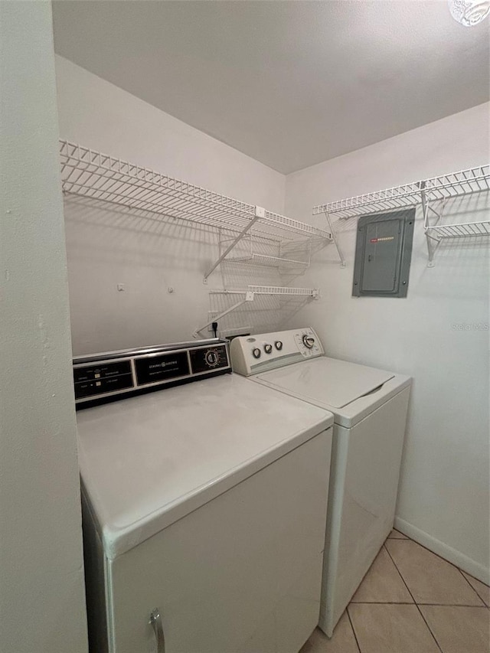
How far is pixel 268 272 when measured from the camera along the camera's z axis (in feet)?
7.16

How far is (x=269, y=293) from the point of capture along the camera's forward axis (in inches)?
63.9

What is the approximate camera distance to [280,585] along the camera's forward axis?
952 mm

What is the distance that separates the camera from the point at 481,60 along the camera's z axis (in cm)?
110

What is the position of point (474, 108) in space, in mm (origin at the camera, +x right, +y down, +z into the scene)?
(1121, -1066, 1352)

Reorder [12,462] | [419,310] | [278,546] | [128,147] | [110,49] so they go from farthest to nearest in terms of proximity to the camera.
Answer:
[419,310]
[128,147]
[110,49]
[278,546]
[12,462]

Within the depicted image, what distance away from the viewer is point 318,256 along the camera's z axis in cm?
203

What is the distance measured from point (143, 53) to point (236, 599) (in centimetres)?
195

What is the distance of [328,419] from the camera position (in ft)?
3.38

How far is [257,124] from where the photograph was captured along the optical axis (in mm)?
1540

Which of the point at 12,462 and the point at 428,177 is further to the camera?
the point at 428,177

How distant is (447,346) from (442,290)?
305 millimetres

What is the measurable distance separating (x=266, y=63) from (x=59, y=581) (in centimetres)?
175

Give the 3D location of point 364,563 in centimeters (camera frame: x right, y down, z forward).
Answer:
(62, 122, 142)

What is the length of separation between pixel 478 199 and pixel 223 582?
6.23 ft

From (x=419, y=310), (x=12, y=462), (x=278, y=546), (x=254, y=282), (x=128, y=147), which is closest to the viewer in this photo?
(x=12, y=462)

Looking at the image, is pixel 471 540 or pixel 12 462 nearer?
pixel 12 462

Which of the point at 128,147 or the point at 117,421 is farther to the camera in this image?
the point at 128,147

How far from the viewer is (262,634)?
932 millimetres

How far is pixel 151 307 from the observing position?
4.95 ft

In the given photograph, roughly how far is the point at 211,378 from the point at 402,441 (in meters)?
1.16

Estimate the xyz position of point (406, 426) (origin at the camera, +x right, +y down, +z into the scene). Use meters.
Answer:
(0.98, 0.61, 1.67)

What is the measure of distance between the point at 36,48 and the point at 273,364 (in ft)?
4.89
